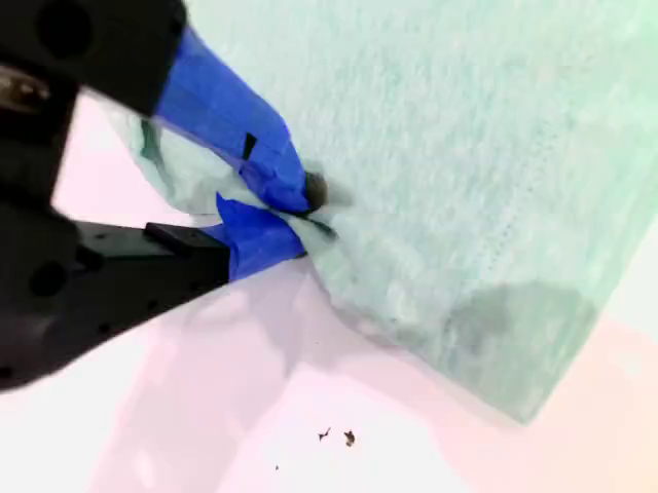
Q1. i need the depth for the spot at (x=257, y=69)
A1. 5.7 inches

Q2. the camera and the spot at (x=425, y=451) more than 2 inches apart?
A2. yes

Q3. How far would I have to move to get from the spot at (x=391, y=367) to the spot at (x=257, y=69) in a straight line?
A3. 4.3 inches

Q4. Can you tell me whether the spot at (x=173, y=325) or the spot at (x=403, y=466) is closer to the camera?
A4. the spot at (x=403, y=466)

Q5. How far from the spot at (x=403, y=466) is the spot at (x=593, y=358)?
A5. 2.1 inches

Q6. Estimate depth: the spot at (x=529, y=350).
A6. 3.7 inches

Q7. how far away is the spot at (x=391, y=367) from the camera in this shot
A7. 4.5 inches

